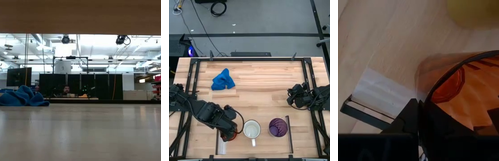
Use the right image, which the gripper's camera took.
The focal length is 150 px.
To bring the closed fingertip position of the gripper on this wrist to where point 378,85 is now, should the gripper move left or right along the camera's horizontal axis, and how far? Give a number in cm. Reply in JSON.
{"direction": "left", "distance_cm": 5.3}

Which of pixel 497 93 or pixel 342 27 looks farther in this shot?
pixel 342 27

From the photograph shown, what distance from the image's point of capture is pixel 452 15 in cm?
19.9

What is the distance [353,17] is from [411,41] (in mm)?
182

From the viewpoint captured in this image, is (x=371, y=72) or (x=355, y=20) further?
(x=355, y=20)

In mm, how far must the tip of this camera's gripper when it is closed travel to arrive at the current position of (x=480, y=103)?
64

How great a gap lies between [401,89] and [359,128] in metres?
0.220

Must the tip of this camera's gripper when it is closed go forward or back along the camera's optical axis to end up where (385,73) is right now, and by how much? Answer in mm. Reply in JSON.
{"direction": "forward", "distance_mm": 86}

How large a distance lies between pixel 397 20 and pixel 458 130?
16.7 centimetres

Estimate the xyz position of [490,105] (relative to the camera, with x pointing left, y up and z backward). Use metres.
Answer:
(-0.065, -0.023, -0.136)

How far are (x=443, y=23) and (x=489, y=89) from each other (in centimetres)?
11.0

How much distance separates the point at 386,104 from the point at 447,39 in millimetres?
124

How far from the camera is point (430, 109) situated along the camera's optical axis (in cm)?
8.5

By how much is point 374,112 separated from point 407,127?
132mm

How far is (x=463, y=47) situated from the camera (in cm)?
21.2

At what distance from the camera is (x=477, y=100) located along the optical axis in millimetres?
141

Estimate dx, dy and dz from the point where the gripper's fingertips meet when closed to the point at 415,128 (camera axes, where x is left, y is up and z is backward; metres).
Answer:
(0.002, -0.001, 0.046)

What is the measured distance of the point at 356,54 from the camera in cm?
31.3

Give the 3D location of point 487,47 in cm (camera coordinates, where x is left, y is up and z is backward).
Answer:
(-10.0, 4.9, -21.9)

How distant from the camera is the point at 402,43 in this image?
19.5cm

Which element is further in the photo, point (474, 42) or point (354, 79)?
point (354, 79)

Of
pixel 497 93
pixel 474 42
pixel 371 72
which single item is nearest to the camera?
pixel 497 93

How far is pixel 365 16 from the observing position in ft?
0.991

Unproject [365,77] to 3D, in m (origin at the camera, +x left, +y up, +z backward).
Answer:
(0.068, 0.004, -0.180)

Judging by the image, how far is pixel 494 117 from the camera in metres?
0.133

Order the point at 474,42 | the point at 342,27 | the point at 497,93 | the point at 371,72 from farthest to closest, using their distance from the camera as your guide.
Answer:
the point at 342,27 → the point at 474,42 → the point at 371,72 → the point at 497,93

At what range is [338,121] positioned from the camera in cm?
33.2
